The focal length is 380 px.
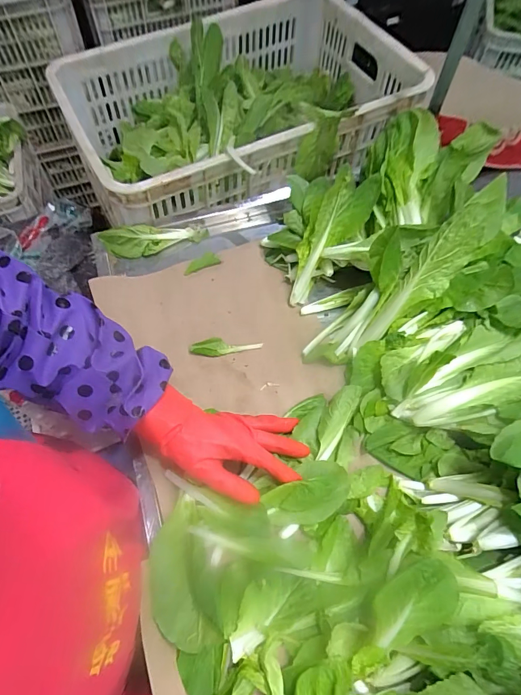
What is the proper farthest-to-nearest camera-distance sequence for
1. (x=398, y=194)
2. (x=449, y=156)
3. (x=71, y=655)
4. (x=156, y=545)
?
(x=449, y=156), (x=398, y=194), (x=156, y=545), (x=71, y=655)

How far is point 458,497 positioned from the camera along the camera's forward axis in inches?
15.42

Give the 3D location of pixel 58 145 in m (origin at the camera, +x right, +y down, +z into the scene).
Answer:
(-0.601, -0.570, 1.207)

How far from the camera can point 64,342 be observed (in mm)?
335

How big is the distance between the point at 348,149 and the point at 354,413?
54.0cm

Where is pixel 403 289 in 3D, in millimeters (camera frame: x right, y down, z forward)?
(168, -60, 492)

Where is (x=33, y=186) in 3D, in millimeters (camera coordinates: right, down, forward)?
(-591, -397, 1034)

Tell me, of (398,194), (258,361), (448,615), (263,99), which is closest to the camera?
(448,615)

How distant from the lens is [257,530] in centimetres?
38.7

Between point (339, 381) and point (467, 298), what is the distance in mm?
177

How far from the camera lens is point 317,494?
397mm

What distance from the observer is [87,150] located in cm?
67.2

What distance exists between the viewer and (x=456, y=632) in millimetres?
312

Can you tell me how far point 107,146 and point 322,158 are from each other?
0.49m

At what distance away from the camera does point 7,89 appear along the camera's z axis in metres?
1.06

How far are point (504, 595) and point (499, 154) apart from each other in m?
0.68

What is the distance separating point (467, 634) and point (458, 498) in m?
0.13

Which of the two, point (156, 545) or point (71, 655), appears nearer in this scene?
point (71, 655)

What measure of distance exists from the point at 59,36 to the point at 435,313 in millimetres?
1120

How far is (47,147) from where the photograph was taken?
120.9 centimetres

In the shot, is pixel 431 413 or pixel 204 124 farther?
pixel 204 124

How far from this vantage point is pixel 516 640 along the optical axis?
0.30 meters

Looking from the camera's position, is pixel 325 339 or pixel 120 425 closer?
pixel 120 425
